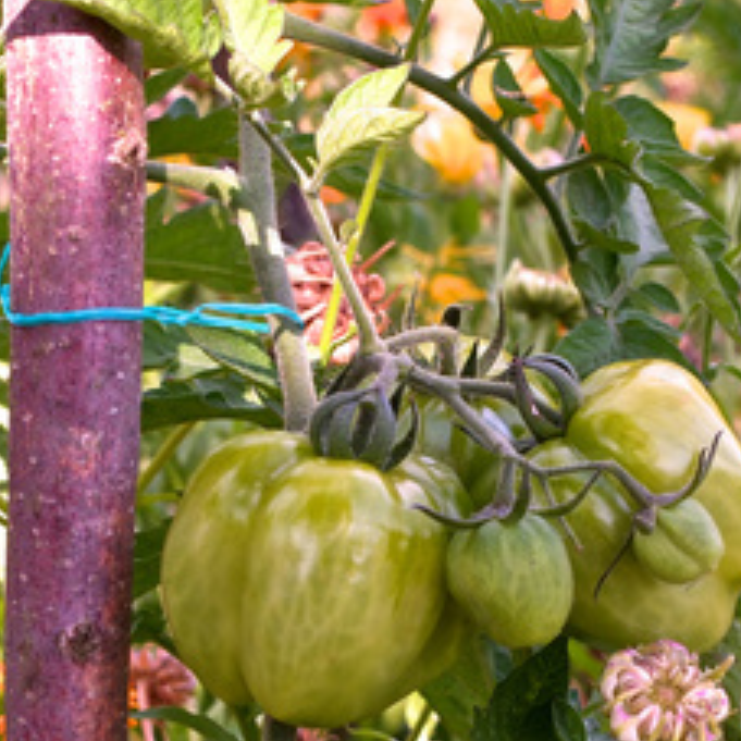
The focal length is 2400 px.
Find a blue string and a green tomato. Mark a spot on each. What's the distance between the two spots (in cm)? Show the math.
Blue string: at (145, 311), depth ~ 56.8 cm
Green tomato: at (308, 579), depth ~ 54.4 cm
Difference across the image ~ 7.5 cm
Depth difference = 56.8 - 54.4 = 2.4 cm
Total distance = sqrt(difference across the image**2 + depth difference**2) = sqrt(7.5**2 + 2.4**2) = 7.9 cm
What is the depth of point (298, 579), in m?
0.544
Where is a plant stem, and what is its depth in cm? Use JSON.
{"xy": [272, 272], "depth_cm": 57.9}
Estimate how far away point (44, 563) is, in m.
0.564
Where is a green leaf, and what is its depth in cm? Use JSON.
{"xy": [128, 1], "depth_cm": 52.9}
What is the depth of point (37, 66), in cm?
55.8
